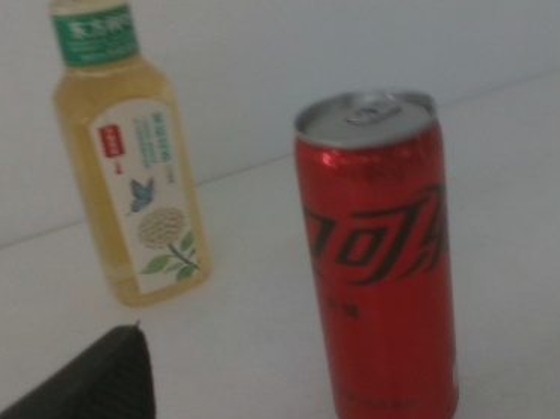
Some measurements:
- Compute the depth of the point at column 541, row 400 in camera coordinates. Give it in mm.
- ~300 mm
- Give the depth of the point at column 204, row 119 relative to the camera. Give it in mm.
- ~560 mm
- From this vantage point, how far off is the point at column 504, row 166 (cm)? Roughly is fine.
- ~50 cm
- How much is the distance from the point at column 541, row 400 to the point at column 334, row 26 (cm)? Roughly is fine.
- ~37 cm
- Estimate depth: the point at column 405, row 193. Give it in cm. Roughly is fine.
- ~22 cm
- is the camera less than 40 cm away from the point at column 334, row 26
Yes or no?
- no
